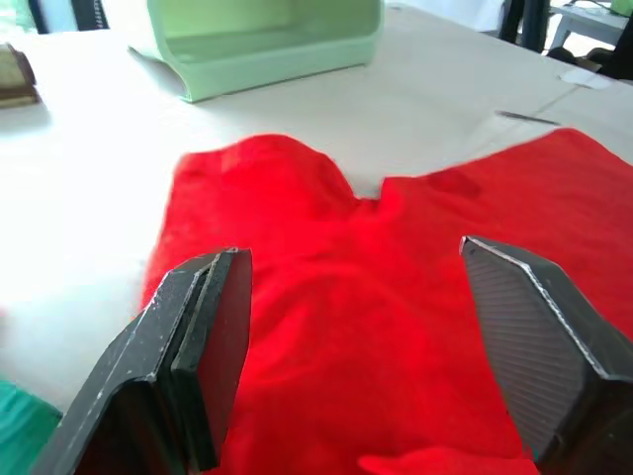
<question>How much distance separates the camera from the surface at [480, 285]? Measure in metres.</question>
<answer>0.092 m.</answer>
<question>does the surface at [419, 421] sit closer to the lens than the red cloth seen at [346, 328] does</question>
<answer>Yes.</answer>
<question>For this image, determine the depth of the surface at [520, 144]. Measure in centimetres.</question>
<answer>30.0 cm.</answer>
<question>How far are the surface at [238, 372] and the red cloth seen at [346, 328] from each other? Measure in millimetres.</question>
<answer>69 mm.</answer>
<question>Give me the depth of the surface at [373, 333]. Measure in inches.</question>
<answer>5.7 in.</answer>
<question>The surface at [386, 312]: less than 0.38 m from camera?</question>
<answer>Yes.</answer>
